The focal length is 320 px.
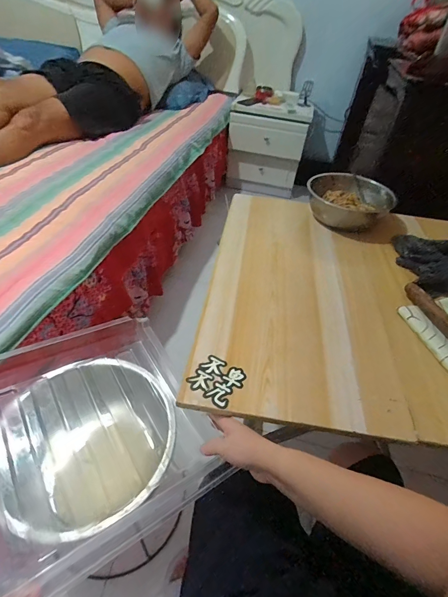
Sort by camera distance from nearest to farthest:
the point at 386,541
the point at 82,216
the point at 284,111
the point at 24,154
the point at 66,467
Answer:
the point at 386,541, the point at 66,467, the point at 82,216, the point at 24,154, the point at 284,111

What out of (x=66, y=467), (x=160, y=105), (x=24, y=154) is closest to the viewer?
(x=66, y=467)

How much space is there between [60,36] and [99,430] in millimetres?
2487

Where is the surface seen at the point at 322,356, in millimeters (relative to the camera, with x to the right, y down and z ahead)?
(170, 100, 556)

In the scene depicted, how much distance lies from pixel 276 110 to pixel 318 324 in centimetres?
177.5

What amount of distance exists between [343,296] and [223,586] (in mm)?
525

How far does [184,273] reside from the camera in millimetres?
1531

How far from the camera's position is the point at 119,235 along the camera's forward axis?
934 millimetres

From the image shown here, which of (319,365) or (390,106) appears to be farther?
(390,106)

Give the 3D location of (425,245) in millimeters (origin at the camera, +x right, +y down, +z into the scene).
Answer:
(470, -123, 753)

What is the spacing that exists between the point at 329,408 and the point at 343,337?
0.15m

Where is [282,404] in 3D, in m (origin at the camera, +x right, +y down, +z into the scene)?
(0.088, 0.159, 0.485)

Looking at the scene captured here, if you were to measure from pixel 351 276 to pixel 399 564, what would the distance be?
1.709ft

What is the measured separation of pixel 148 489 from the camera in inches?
19.11

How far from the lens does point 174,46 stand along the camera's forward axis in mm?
1604

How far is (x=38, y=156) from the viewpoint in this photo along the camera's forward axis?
1104mm

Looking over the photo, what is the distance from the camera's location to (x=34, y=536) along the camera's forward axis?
16.68 inches

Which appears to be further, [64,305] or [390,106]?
[390,106]

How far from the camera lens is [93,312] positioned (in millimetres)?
865

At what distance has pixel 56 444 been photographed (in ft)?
1.66

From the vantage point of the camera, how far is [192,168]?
1441 millimetres

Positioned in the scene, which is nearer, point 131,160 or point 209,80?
point 131,160

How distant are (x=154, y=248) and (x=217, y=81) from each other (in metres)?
1.37
